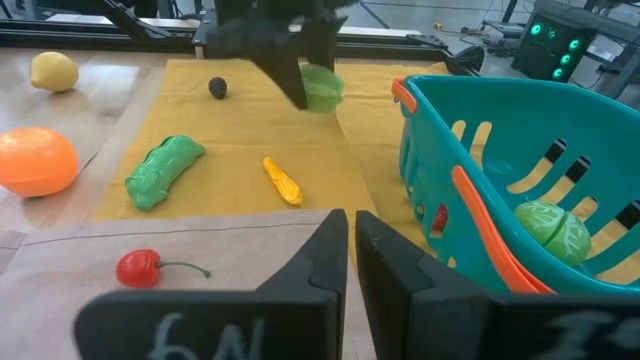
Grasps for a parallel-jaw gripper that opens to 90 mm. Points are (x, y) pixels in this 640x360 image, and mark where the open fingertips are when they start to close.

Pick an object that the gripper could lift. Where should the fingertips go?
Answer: [[118, 178], [200, 182]]

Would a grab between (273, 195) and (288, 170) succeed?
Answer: No

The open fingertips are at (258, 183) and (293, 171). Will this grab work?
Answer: Yes

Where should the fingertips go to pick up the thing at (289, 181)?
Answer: [[261, 187], [300, 176]]

